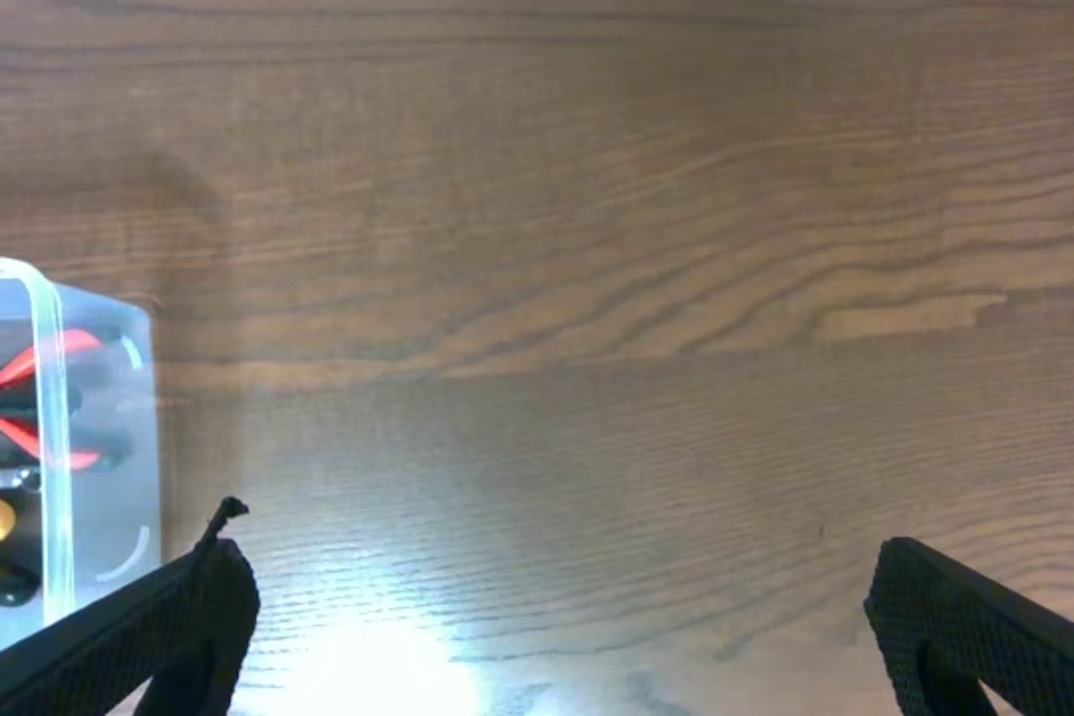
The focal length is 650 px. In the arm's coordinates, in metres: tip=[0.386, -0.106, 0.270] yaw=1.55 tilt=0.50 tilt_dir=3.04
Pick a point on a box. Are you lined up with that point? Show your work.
Box: pixel (82, 539)
Going straight down, the gripper lands at: (538, 450)
Offset right in the image ≈ -0.208 m
Offset up in the image ≈ -0.036 m
Image right, in the arm's axes = (cos(yaw), sin(yaw)) = (cos(1.55), sin(1.55)) = (0.021, 1.000)
Image up, in the arm's axes = (-sin(yaw), cos(yaw)) = (-1.000, 0.021)
Move = offset right * image right + offset up * image up = -0.208 * (0.021, 1.000) + (-0.036) * (-1.000, 0.021) = (0.032, -0.209) m
Target = tip + move = (0.386, -0.106) + (0.032, -0.209) = (0.418, -0.315) m
Distance to move = sqrt(0.032^2 + (-0.209)^2) = 0.211 m
Lined up (within 0.02 m)? 0.211 >= 0.02, so no
